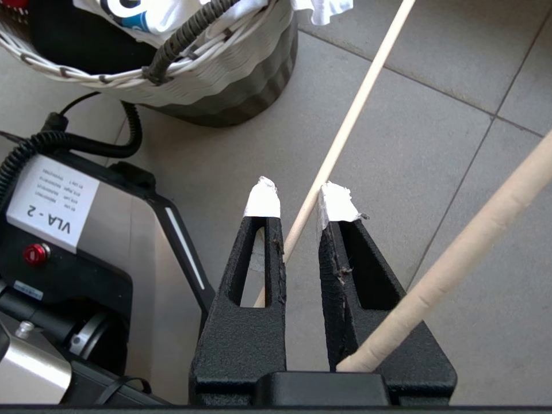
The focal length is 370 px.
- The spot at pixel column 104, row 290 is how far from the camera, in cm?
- 46.1 centimeters
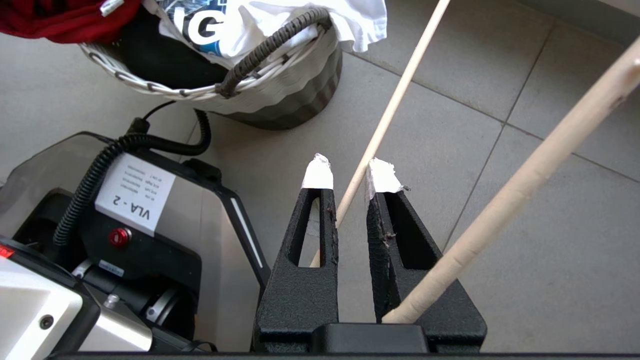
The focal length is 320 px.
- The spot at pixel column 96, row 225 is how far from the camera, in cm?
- 48.6 centimeters
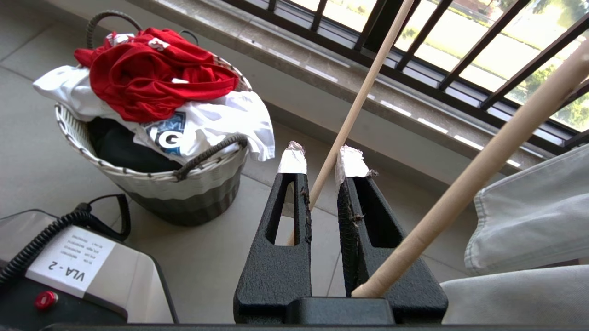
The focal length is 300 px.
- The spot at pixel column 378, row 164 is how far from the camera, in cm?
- 103.5 centimeters
